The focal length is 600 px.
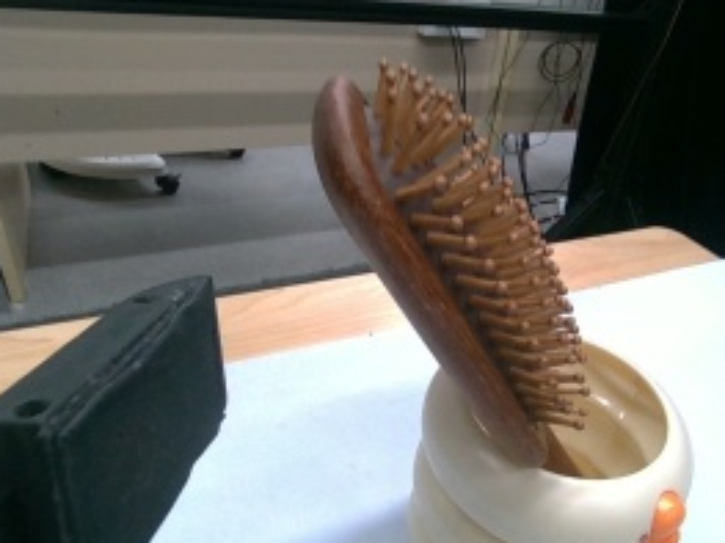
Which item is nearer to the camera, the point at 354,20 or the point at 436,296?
the point at 436,296

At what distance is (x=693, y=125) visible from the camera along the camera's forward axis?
135.7 centimetres

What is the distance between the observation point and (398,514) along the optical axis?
288 mm

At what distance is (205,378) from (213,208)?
69.94 inches

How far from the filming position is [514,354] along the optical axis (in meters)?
0.160

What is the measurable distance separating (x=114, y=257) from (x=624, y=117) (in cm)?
128.9

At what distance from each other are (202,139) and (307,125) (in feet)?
0.789

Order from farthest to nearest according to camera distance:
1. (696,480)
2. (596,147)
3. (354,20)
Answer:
(596,147)
(354,20)
(696,480)

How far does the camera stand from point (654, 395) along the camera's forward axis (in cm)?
22.3

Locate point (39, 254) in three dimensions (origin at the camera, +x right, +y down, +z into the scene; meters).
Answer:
(-0.774, -0.041, 1.543)

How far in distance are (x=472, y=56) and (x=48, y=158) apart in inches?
38.87

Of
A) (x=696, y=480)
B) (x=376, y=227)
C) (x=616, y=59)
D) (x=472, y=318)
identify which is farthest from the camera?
(x=616, y=59)

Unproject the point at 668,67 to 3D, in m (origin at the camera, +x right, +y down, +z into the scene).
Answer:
(0.689, -0.460, 1.260)

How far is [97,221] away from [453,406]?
1665mm

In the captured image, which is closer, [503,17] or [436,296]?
[436,296]

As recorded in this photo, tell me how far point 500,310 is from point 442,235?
0.087ft

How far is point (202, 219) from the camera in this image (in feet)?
5.744

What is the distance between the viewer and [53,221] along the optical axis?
5.507 feet

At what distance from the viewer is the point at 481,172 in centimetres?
14.6

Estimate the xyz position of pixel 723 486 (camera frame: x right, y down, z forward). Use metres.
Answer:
(0.198, 0.119, 0.307)

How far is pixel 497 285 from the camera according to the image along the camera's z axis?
0.466ft

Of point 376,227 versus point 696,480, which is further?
point 696,480

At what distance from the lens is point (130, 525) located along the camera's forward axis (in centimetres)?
7.2
